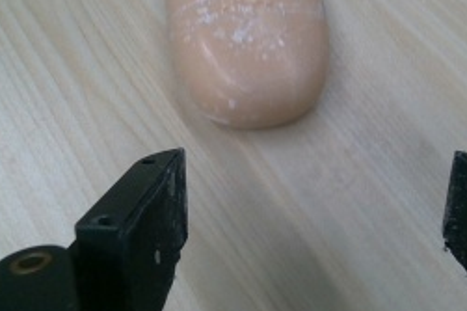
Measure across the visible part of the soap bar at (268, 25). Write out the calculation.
True size ≈ 5.5 cm
Opposite edges: (170, 25), (326, 25)
Apparent size = 326 - 170 = 156 px
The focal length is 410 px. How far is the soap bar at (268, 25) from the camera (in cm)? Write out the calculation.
Depth = focal length * true size / apparent size = 410 * 5.5 / 156 = 14.5 cm
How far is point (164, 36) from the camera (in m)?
0.164
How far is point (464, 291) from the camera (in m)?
0.142
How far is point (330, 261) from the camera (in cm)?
14.2
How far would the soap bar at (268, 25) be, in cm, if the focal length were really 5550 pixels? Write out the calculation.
Depth = focal length * true size / apparent size = 5550 * 5.5 / 156 = 195.7 cm
